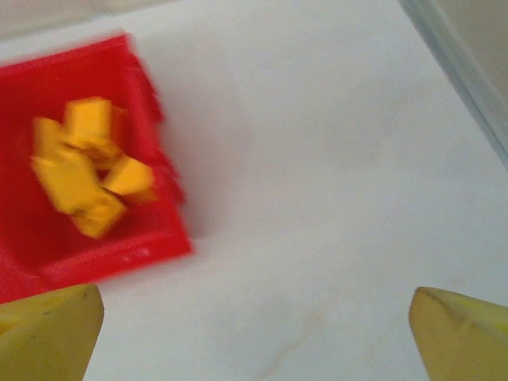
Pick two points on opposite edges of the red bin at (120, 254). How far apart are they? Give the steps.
Actual size ≈ 17.9 cm
Edges: (43, 56), (99, 280)
Size in pixels = sqrt((99 - 43)^2 + (280 - 56)^2) = 231 px
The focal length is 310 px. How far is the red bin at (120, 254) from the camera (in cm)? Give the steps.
Depth = focal length * actual size / size in pixels = 310 * 17.9 / 231 = 24.0 cm
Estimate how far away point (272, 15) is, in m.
0.354
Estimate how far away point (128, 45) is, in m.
0.240
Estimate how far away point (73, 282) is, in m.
0.221
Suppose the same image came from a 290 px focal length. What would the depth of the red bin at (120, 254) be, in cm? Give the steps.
Depth = focal length * actual size / size in pixels = 290 * 17.9 / 231 = 22.5 cm
